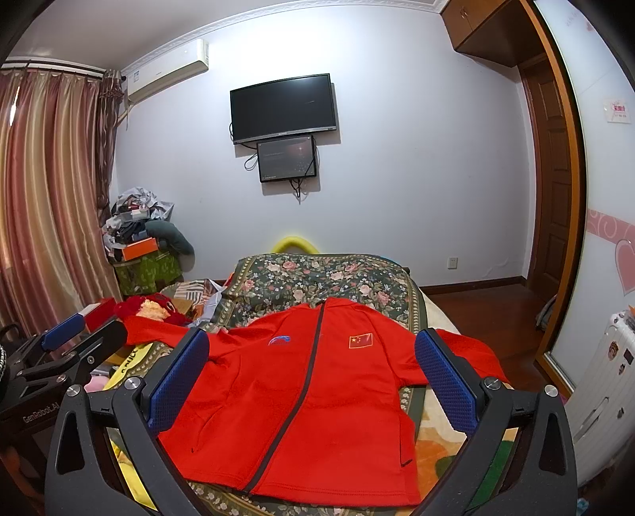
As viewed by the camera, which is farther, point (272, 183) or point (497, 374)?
point (272, 183)

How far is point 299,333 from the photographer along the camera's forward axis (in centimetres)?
58.9

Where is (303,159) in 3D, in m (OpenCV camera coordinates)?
(-0.046, -0.654, 1.459)

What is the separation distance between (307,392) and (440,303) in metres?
1.560

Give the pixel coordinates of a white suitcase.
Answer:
(607, 401)

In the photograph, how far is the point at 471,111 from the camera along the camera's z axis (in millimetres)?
1275

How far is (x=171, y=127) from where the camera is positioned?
4.921 ft

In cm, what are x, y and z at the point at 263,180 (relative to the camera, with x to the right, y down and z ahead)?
(-31.4, -54.2, 153.0)

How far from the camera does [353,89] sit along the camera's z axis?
1334 millimetres

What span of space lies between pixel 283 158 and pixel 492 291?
6.269 feet

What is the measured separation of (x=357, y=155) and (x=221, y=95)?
3.610 feet

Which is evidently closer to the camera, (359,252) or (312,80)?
(312,80)

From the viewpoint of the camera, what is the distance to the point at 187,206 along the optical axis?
1704mm

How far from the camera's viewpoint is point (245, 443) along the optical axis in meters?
0.260

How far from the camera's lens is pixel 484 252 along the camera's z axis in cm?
160.1

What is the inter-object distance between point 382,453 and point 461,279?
1840 millimetres

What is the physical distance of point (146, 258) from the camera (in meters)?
1.422

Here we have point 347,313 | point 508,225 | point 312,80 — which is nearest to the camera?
point 347,313
